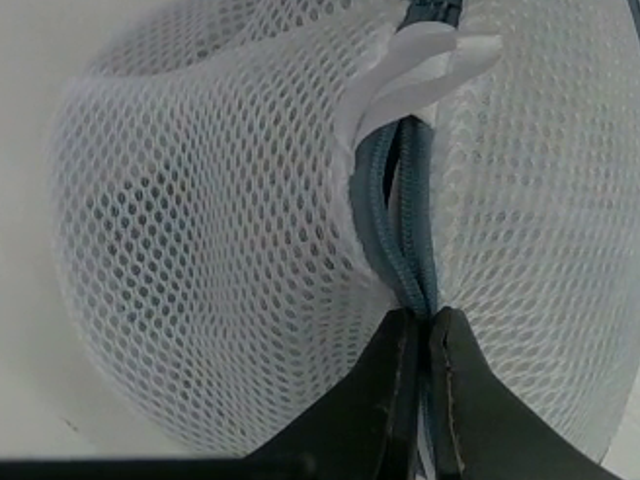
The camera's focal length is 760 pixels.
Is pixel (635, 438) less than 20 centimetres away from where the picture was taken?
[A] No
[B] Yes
[A] No
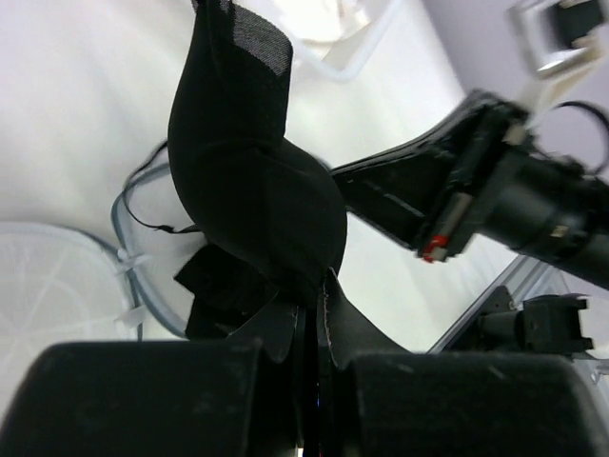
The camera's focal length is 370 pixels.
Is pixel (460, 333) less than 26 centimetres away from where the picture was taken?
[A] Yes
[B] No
[B] No
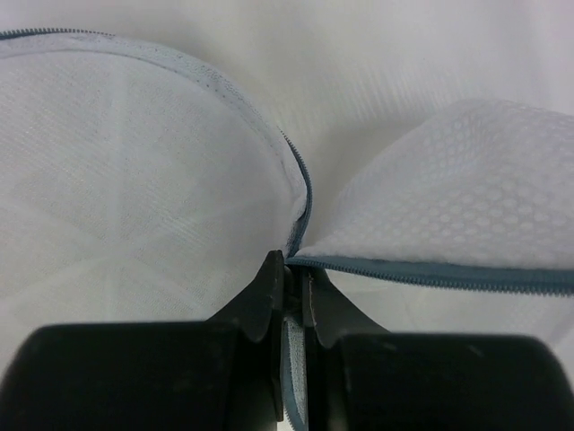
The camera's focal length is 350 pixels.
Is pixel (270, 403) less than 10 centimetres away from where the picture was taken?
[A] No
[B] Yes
[B] Yes
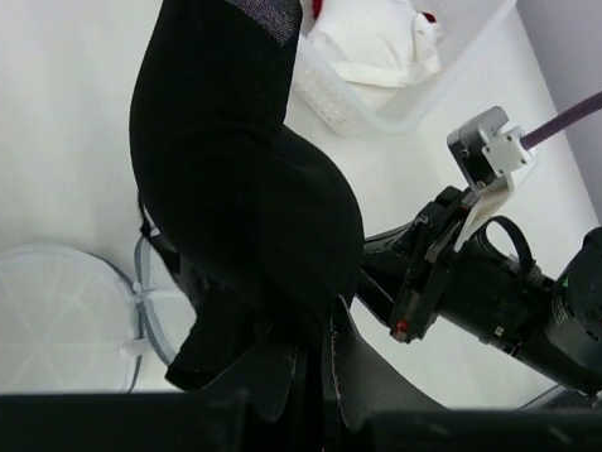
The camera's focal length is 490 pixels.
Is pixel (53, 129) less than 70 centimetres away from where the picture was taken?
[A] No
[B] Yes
[B] Yes
